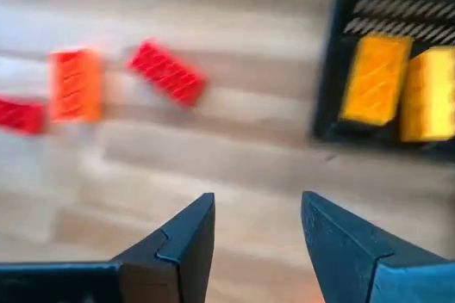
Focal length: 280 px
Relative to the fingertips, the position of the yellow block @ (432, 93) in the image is higher.
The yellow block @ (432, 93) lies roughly 17.9 centimeters from the fingertips.
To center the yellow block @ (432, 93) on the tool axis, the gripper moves 13.6 centimeters to the right and 2.7 centimeters up.
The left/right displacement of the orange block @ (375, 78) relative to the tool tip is 10.1 centimeters to the right.
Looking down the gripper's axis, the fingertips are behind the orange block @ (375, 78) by 13.2 centimeters.
